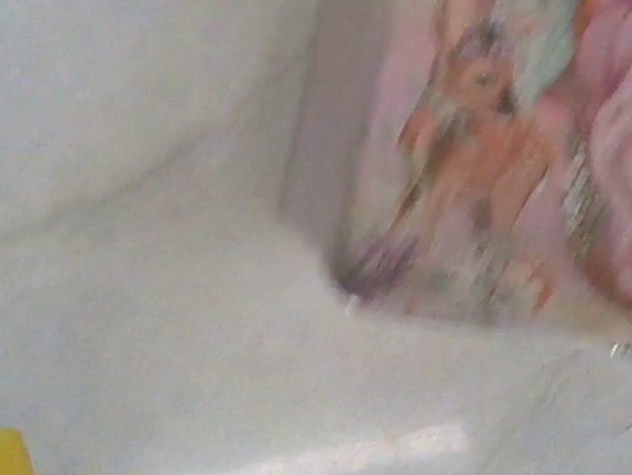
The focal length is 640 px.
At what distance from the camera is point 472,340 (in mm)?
282

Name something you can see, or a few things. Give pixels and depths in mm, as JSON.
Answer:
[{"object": "box", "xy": [603, 69], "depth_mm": 176}]

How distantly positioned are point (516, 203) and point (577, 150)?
0.079 ft

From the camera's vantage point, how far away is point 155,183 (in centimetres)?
23.6

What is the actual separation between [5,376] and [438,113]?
0.590 ft

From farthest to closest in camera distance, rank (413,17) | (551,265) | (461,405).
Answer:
(461,405)
(551,265)
(413,17)

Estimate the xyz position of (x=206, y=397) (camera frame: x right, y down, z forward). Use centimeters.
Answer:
(-4.3, 6.3, 25.7)

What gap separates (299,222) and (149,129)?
0.216ft

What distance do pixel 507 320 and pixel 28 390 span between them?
0.565ft

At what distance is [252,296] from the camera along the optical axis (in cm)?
25.3

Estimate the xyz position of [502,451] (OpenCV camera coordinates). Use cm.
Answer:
(8.7, 10.0, 29.8)

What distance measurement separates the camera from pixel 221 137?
0.238m

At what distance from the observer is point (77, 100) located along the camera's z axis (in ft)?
0.735

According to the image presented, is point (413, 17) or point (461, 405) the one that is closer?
point (413, 17)

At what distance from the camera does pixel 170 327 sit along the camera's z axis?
0.248 meters

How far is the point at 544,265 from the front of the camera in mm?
184

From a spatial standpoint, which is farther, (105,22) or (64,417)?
(64,417)

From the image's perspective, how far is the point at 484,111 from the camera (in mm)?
169
